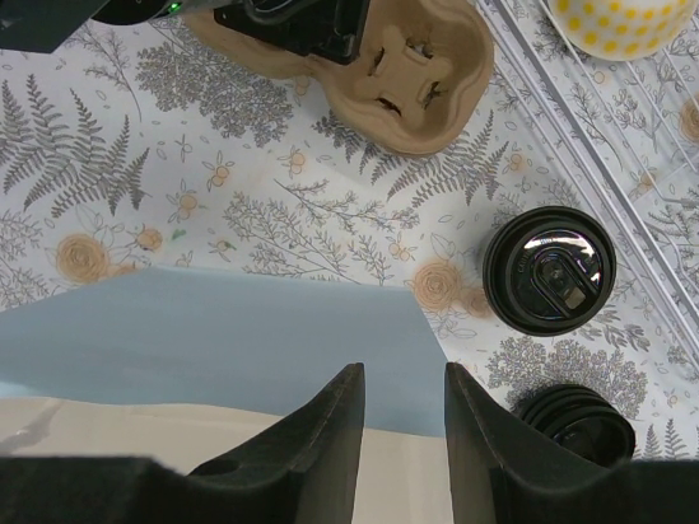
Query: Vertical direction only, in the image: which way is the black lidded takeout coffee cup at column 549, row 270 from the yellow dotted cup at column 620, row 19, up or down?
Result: Down.
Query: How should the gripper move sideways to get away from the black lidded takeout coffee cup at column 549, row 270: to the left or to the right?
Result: Left.
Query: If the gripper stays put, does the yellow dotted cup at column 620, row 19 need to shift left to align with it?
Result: Yes.
